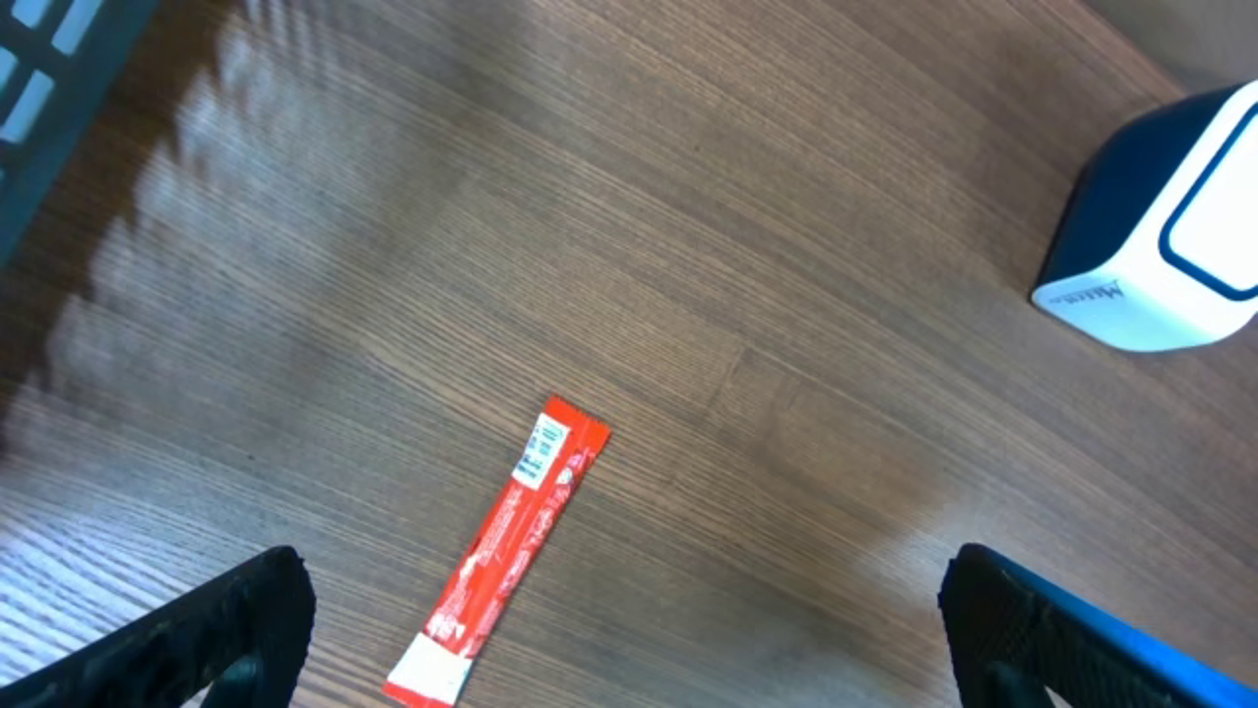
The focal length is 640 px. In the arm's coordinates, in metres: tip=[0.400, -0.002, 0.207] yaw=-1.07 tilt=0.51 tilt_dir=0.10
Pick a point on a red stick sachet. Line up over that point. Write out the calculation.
Red stick sachet: pixel (571, 435)
Going straight down, the gripper lands at: (531, 430)
Offset right in the image ≈ 0.019 m
Offset up in the image ≈ -0.003 m
Image right, in the arm's axes = (cos(yaw), sin(yaw)) = (cos(-1.07), sin(-1.07)) = (0.480, -0.877)
Image up, in the arm's axes = (-sin(yaw), cos(yaw)) = (0.877, 0.480)
Move = offset right × image right + offset up × image up = 0.019 × (0.480, -0.877) + (-0.003) × (0.877, 0.480) = (0.006, -0.018) m
Target = tip + move = (0.400, -0.002) + (0.006, -0.018) = (0.406, -0.020) m
Distance to move = √(0.006² + (-0.018)²) = 0.019 m
Already lined up (within 0.02 m)? 0.019 < 0.02, so yes
